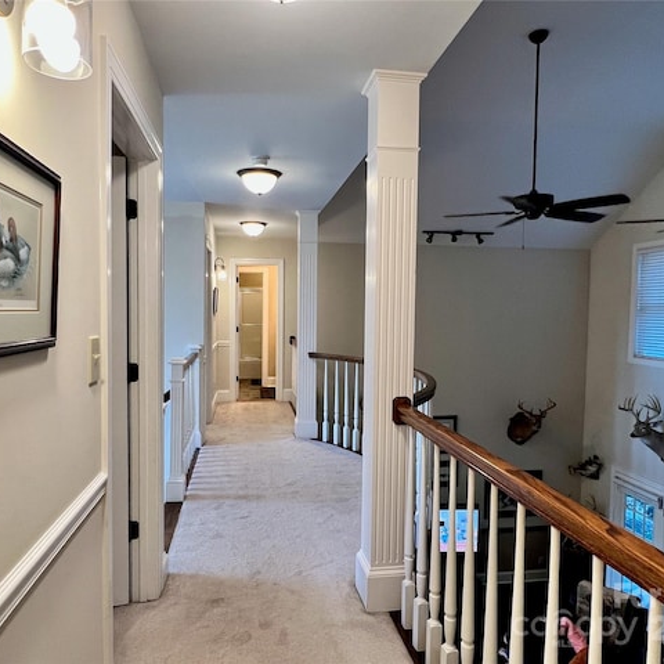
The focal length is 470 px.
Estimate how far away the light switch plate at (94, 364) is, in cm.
128.6
